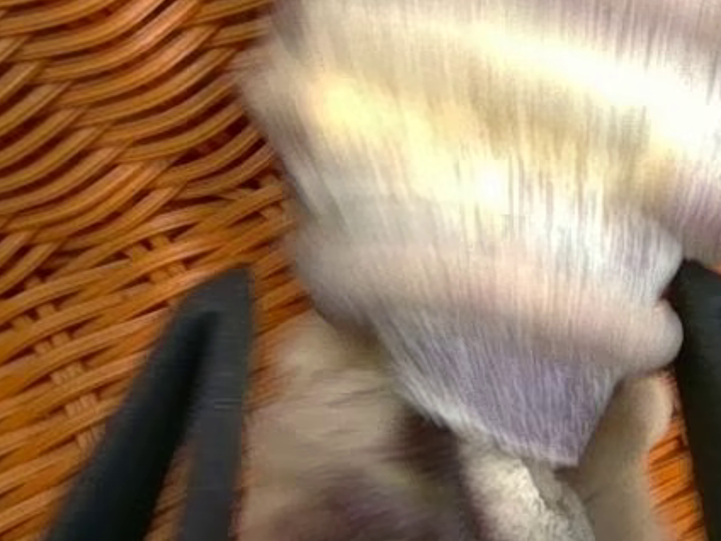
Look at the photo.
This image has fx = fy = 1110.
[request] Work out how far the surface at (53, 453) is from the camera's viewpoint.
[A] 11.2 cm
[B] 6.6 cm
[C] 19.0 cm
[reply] [C] 19.0 cm
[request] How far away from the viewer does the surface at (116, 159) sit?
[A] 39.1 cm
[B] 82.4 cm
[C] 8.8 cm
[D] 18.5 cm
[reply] [D] 18.5 cm
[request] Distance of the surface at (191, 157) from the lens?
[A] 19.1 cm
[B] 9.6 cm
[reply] [A] 19.1 cm
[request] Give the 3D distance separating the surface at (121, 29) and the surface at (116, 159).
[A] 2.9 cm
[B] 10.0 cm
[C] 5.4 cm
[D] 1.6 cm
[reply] [A] 2.9 cm
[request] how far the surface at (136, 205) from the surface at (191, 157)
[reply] 1.3 cm
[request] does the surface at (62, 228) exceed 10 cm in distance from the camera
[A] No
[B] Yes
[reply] [B] Yes
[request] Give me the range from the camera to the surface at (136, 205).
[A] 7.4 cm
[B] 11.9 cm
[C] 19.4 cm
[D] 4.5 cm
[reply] [C] 19.4 cm
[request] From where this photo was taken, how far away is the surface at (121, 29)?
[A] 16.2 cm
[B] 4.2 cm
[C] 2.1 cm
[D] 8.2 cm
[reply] [A] 16.2 cm
